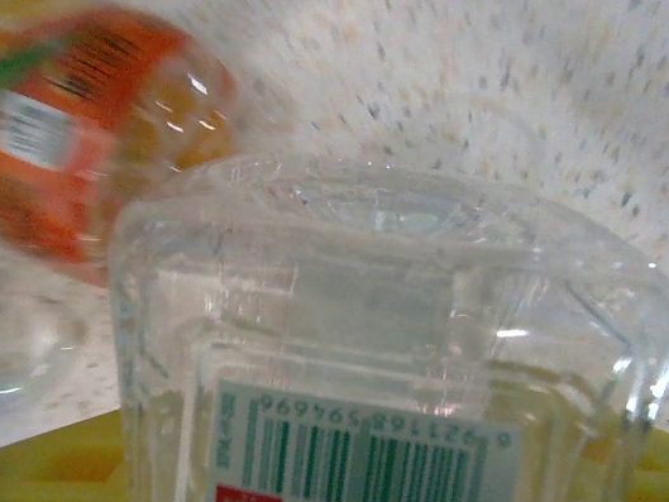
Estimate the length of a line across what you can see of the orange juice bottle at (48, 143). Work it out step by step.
Physical span ~ 5.3 cm
Opposite edges: (18, 246), (91, 1)
Span in the image = sqrt((91 - 18)**2 + (246 - 1)**2) = 256 px
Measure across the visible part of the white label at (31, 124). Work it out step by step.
Physical span ~ 1.1 cm
Opposite edges: (18, 159), (41, 102)
Span in the image = sqrt((41 - 18)**2 + (159 - 102)**2) = 61 px
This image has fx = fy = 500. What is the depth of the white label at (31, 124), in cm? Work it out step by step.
Distance from the camera = focal length * physical span / span in the image = 500 * 1.1 / 61 = 9.0 cm
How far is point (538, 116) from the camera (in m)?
0.134
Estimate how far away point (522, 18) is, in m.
0.132
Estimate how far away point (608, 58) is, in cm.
13.0
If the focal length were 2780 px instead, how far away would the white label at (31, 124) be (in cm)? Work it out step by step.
Distance from the camera = focal length * physical span / span in the image = 2780 * 1.1 / 61 = 50.1 cm
